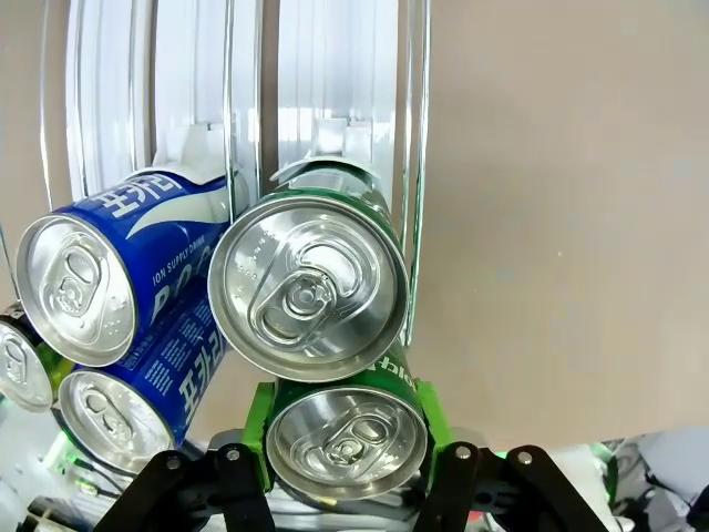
the green cider can seen at (346, 438) distance to camera:
10.7 centimeters
depth diff pixel (664, 382) - pixel (463, 452):
19.0 centimeters
distance camera to pixel (136, 167):
21.7 centimeters
distance camera to pixel (427, 193):
22.9 centimeters
pixel (551, 129) distance from lens:
21.1 centimeters
pixel (450, 437) camera range:
10.7 centimeters
pixel (462, 101) distance from viewpoint:
20.8 centimeters
pixel (462, 101) to the green cider can seen at (346, 438) dist:
18.7 centimeters
